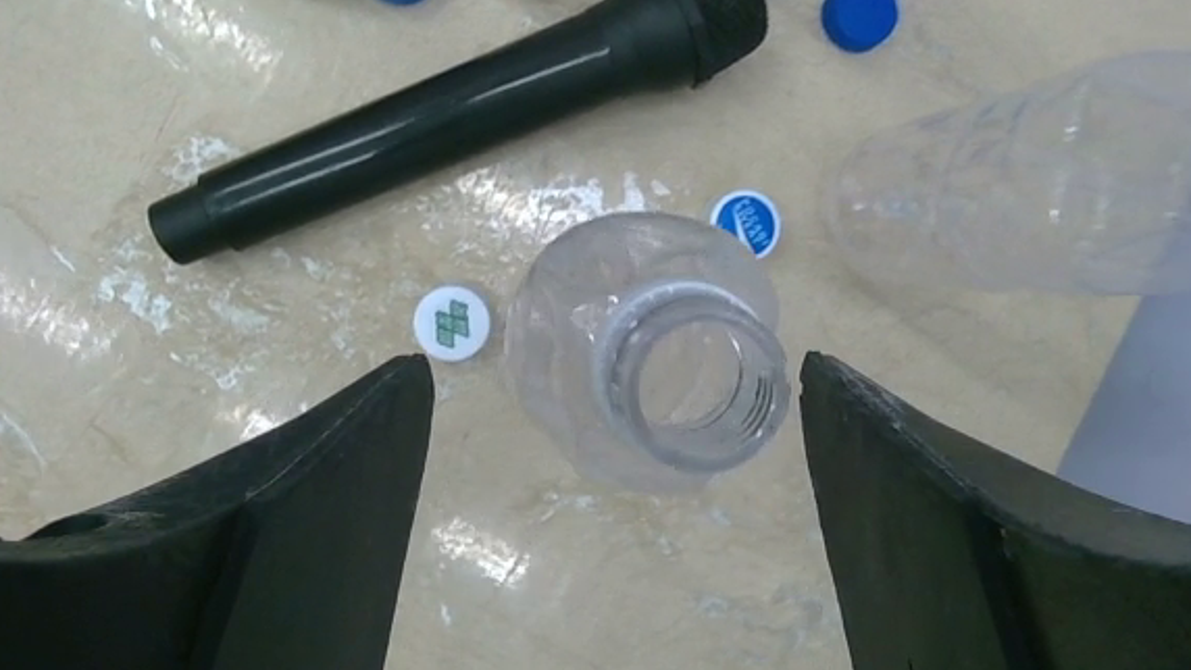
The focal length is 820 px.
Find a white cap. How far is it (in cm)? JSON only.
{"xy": [450, 323], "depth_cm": 31.0}
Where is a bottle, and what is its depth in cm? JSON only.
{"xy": [1117, 177], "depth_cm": 19.4}
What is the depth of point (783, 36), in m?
0.34
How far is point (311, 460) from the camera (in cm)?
9.4
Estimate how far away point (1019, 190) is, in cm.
21.8
